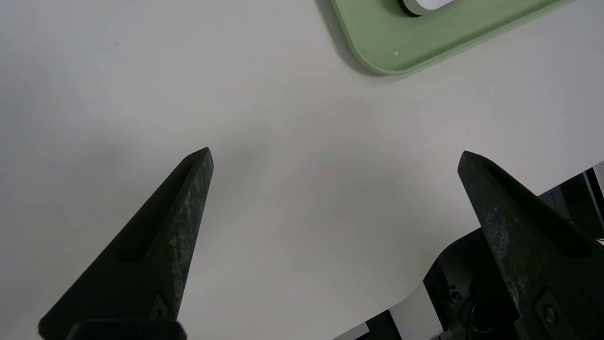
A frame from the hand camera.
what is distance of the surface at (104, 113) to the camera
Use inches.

About 9 in.

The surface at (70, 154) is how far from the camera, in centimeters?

About 22 cm.

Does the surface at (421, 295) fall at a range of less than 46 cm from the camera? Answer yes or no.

Yes.

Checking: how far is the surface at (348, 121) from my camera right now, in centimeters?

About 25 cm.

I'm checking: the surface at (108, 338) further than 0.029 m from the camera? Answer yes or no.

Yes.

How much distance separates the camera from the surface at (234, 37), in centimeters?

About 23 cm.

